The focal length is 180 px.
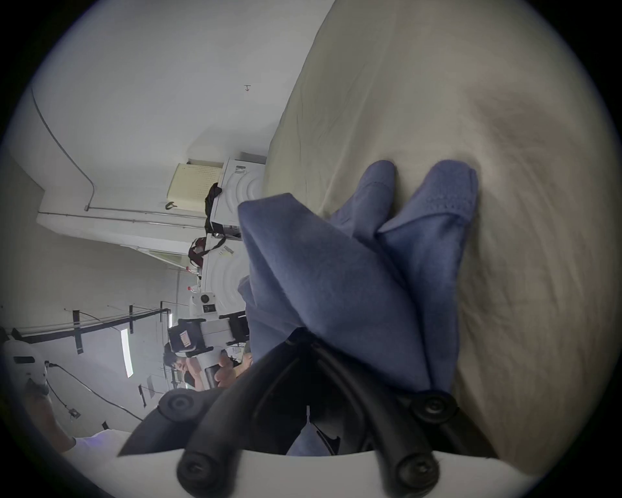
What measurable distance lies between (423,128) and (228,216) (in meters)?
1.260

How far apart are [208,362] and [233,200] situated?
115.5cm

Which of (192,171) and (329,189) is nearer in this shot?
(329,189)

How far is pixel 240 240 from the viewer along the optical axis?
3.821 feet

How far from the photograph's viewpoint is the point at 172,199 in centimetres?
122.9

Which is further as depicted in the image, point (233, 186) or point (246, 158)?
point (246, 158)

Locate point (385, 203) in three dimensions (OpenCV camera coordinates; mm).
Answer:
(36, -22, 83)

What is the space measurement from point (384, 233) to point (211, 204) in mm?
1359

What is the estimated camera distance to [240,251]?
1.139 m

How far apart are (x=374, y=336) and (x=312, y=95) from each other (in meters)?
0.368

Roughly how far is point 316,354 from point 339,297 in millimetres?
32

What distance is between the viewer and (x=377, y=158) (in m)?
0.099

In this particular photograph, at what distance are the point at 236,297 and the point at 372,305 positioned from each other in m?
1.152

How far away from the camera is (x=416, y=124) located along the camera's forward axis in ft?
0.226

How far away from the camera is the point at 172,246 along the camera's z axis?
6.466 feet

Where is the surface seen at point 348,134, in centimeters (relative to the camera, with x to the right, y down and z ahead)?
(3.1, -9.7, 13.4)

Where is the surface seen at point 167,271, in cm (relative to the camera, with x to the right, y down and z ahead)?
(-412.0, 64.5, 422.5)

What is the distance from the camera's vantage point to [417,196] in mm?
63

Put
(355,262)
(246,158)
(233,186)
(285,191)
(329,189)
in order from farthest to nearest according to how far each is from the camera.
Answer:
1. (246,158)
2. (233,186)
3. (285,191)
4. (329,189)
5. (355,262)

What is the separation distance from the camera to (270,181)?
69.1 centimetres

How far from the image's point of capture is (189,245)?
189.1 cm

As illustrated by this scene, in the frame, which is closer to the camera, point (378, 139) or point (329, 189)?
point (378, 139)

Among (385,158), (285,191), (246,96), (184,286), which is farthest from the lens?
(184,286)
